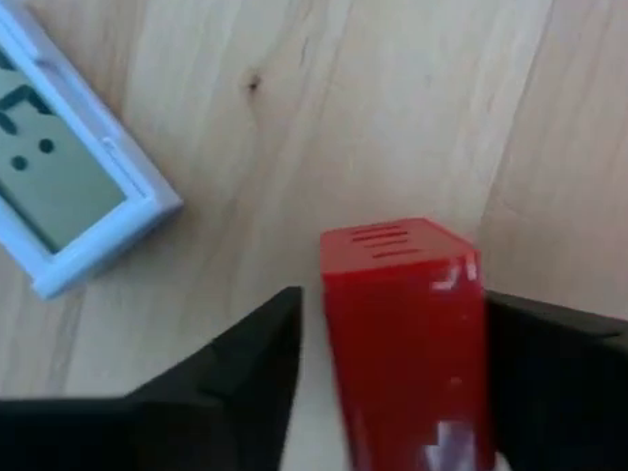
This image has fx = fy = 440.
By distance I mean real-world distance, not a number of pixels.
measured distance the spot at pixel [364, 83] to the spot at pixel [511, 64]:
0.037 m
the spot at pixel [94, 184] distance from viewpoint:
0.102 m
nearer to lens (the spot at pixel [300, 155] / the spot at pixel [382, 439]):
the spot at pixel [382, 439]
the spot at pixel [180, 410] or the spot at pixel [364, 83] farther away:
the spot at pixel [364, 83]
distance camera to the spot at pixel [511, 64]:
0.105 m
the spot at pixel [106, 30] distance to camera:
0.107 m
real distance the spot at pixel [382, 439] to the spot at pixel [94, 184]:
0.081 m
